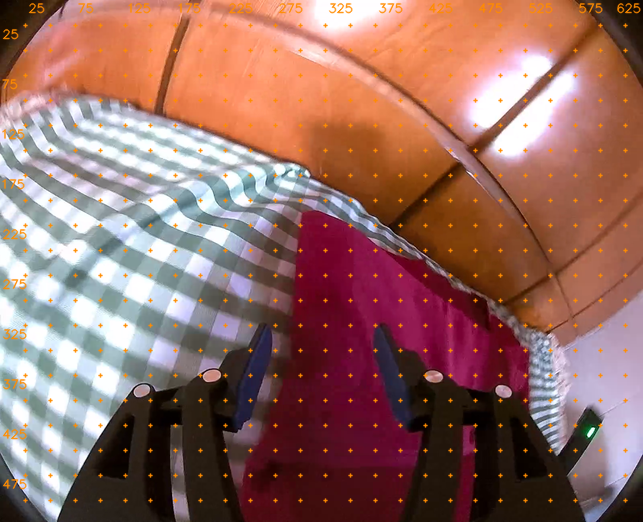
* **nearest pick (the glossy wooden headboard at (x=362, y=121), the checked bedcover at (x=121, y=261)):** the checked bedcover
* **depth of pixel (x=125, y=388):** 86 mm
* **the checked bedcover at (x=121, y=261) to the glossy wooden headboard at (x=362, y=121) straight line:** 284 mm
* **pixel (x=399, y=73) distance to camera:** 202 mm
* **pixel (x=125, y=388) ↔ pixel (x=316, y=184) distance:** 262 mm
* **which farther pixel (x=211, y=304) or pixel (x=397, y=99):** pixel (x=397, y=99)
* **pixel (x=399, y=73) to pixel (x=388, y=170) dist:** 134 mm
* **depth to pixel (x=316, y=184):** 270 mm
